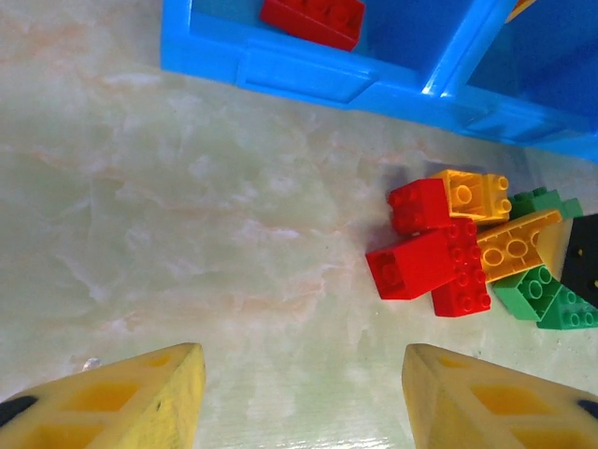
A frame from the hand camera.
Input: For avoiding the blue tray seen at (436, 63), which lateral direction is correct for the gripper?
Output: left
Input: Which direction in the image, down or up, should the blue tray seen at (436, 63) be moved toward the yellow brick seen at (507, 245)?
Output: down
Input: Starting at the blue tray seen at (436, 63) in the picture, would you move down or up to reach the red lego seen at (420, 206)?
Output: down
